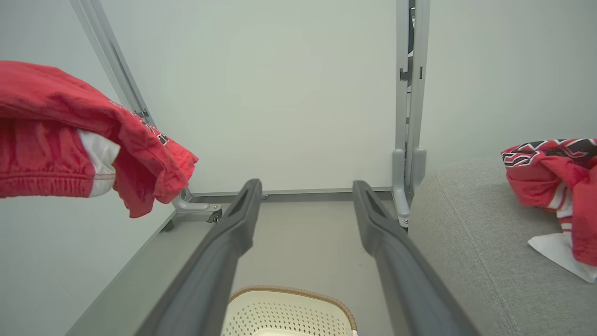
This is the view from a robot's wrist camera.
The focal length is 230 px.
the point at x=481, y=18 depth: 57.8 cm
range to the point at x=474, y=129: 71.5 cm
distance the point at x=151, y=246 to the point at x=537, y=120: 145.8 cm
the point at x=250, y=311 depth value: 53.5 cm
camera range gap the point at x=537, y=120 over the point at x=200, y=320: 60.5 cm
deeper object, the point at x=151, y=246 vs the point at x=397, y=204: The point at x=151, y=246
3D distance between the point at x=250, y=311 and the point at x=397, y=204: 56.2 cm
